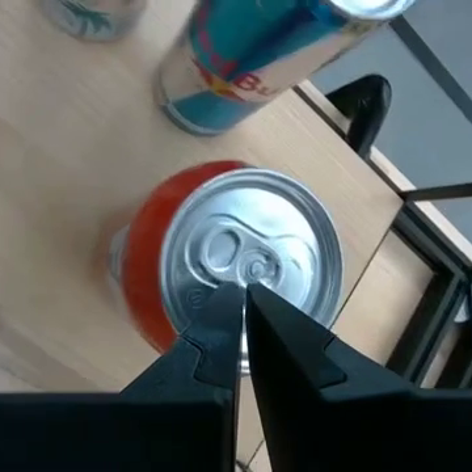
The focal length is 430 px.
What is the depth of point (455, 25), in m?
1.567
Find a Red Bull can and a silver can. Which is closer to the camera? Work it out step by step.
Red Bull can: at (253, 43), depth: about 14.0 cm
Silver can: at (96, 20), depth: about 19.6 cm
Depths: 14.0 < 19.6
Closer: Red Bull can
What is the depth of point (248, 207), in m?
0.126
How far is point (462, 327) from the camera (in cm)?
34.8
